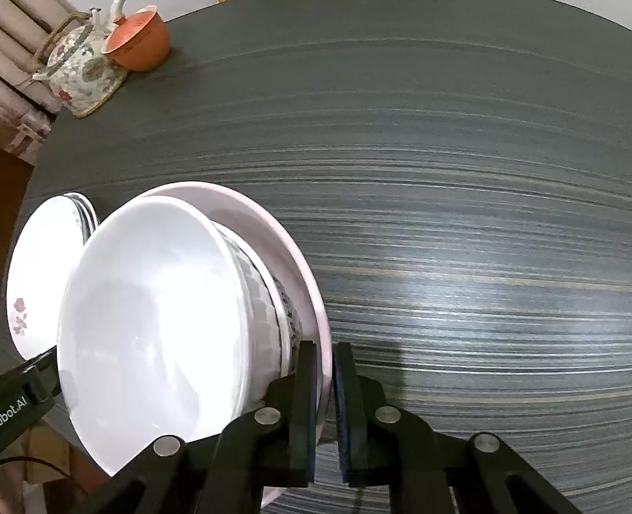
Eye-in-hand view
Prompt: which is nearer, the point at (205,127) or the point at (531,279)
a. the point at (531,279) b. the point at (205,127)
Response: a

Prompt: So is the point at (257,385) further from the camera than 1.7 inches, would you say?
a. No b. Yes
Response: b

Prompt: Length of the straight line joining the point at (143,146) and the point at (153,314)?
a. 8.7 inches b. 5.4 inches c. 2.1 inches d. 3.4 inches
Response: a

Prompt: Estimate the distance between the camera and the point at (524,154).
a. 0.8 inches b. 3.7 inches c. 7.9 inches d. 1.7 inches
Response: c

Prompt: between the point at (91,417) and the point at (143,146) which is further from camera
a. the point at (91,417) b. the point at (143,146)
Response: b

Prompt: The point at (153,314) closer than 2.5 inches to the lens?
a. No b. Yes
Response: a

